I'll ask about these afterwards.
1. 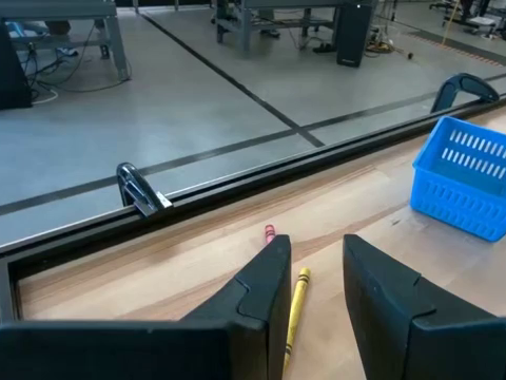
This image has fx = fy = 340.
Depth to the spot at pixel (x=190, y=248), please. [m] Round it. 0.3m.
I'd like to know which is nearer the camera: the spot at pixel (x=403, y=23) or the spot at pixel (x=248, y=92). The spot at pixel (x=248, y=92).
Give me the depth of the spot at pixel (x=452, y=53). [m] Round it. 4.1m.
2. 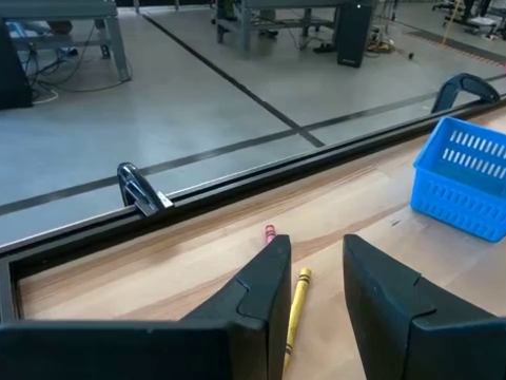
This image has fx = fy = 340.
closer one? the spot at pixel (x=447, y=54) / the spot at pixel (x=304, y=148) The spot at pixel (x=304, y=148).
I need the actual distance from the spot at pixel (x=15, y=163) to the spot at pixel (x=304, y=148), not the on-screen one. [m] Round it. 1.6m.
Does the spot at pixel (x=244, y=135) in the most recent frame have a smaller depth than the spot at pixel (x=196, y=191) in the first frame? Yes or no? No.
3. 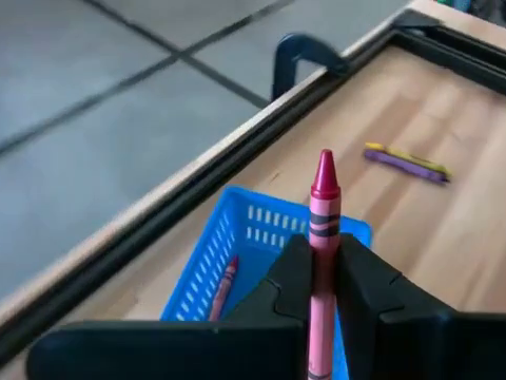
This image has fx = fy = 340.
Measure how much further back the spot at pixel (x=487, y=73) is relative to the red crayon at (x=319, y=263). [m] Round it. 0.3m.
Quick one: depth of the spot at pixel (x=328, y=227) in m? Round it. 0.1m.
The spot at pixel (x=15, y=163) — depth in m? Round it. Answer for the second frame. 1.9m.
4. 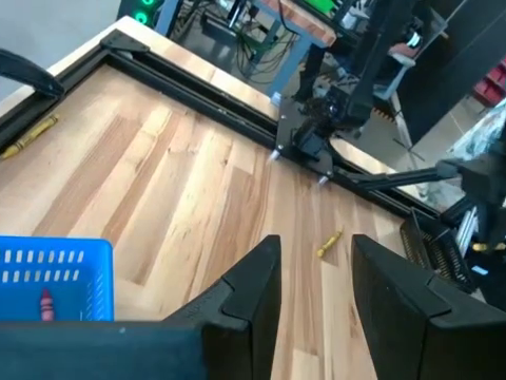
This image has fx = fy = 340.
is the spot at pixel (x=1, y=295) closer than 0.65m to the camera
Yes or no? Yes.
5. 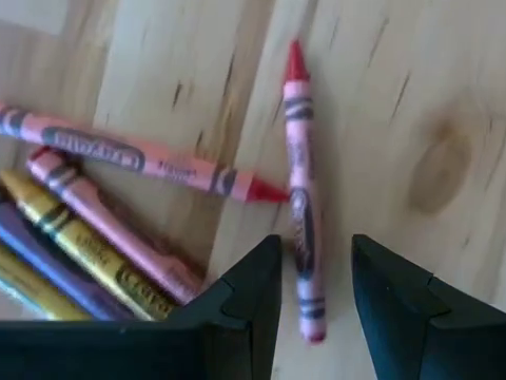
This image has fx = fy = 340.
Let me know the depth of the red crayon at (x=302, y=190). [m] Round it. 0.1m.
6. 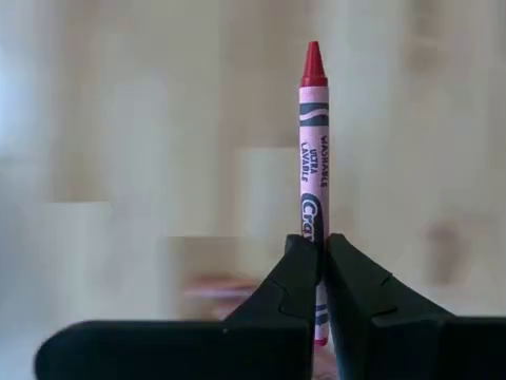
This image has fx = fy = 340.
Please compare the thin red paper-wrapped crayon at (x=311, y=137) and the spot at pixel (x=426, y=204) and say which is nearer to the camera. The thin red paper-wrapped crayon at (x=311, y=137).
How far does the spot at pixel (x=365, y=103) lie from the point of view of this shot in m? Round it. 0.2m.
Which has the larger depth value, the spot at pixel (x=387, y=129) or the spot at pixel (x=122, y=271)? The spot at pixel (x=122, y=271).
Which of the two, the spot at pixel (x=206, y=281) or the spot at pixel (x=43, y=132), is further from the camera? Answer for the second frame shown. The spot at pixel (x=43, y=132).
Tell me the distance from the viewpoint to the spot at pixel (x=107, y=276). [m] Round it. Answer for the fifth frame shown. 0.1m.
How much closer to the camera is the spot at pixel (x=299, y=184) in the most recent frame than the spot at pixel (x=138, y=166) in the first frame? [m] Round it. 1.7m.
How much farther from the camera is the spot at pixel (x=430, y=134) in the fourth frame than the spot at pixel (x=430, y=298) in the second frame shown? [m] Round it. 3.8m.
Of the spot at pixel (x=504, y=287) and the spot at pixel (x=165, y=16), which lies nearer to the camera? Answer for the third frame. The spot at pixel (x=504, y=287).
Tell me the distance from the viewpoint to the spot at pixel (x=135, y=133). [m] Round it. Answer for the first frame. 2.2m.
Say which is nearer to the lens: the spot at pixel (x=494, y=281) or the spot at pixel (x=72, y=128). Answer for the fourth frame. The spot at pixel (x=72, y=128).
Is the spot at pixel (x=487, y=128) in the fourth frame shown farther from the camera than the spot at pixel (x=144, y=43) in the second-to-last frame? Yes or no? Yes.
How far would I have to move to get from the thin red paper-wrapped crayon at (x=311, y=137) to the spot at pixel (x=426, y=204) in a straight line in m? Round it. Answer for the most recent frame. 0.1m.
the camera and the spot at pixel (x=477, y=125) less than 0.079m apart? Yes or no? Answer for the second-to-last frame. No.
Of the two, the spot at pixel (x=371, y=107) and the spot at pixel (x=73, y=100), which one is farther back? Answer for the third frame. The spot at pixel (x=73, y=100).
